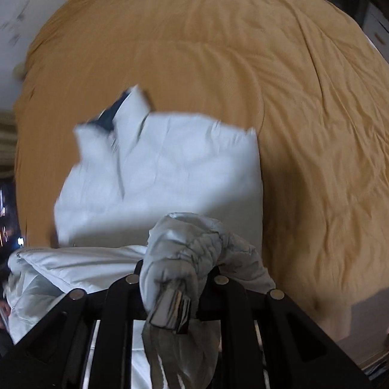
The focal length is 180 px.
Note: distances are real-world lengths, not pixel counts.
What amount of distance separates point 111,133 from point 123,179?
0.113m

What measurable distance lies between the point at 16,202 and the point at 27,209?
183 mm

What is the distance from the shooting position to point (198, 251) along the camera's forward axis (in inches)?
3.33

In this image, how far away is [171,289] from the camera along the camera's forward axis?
0.070m

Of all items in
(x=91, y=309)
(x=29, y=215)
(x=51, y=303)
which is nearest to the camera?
(x=91, y=309)

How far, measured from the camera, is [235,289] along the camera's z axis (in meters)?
0.075

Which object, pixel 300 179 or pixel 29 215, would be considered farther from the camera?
pixel 29 215

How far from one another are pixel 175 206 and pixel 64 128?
0.533 meters

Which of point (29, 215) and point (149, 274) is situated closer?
point (149, 274)

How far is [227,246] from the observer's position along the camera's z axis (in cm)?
10.0

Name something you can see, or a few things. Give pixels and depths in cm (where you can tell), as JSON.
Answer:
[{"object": "floor", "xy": [380, 329]}, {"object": "orange bedspread", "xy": [312, 135], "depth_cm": 23.6}, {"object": "jacket", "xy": [165, 177], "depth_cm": 27.6}]

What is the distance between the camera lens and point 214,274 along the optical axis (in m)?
0.090

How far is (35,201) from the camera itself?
0.570 meters

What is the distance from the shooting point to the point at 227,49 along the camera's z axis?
28.8 cm

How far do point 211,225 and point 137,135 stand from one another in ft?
0.883

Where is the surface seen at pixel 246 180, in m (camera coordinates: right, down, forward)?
(0.073, -0.019, 0.248)

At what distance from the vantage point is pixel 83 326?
5.0 centimetres

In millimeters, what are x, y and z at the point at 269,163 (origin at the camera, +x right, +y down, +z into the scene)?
(114, -46, 262)
